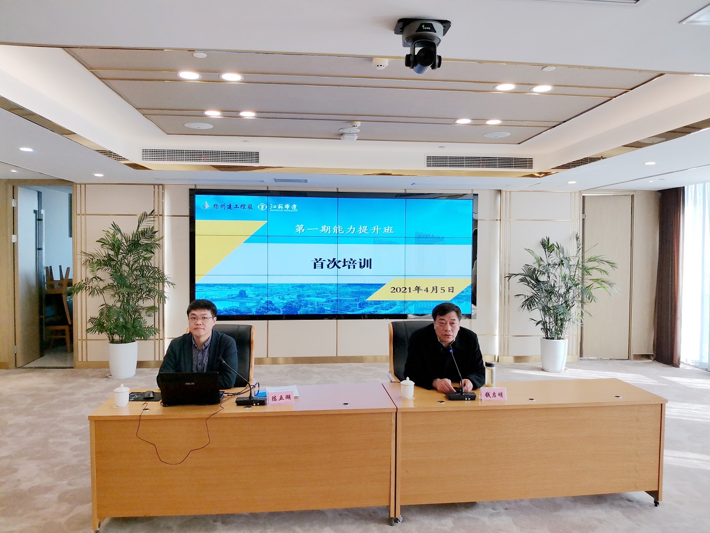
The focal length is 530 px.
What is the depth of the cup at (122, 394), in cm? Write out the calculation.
Edges: (121, 384), (121, 407)
Physical span ≈ 14.4 cm
Span in the image = 407 - 384 = 23 px
Distance = focal length * physical span / span in the image = 530 * 14.4 / 23 = 331.8 cm
